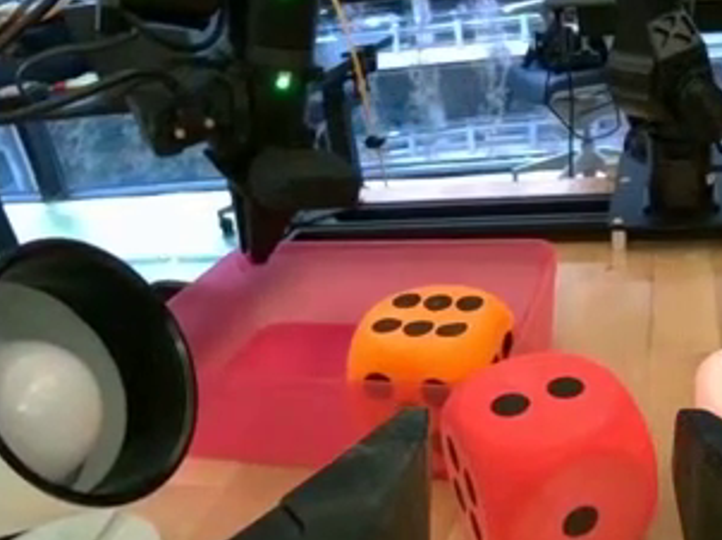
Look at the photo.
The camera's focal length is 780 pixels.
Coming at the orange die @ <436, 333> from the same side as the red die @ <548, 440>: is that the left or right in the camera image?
right

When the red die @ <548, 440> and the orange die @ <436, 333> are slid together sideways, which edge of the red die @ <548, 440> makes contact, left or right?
left

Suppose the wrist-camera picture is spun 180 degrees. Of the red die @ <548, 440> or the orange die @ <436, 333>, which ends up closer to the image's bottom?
the orange die

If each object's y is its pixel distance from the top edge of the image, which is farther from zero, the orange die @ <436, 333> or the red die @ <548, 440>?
the red die

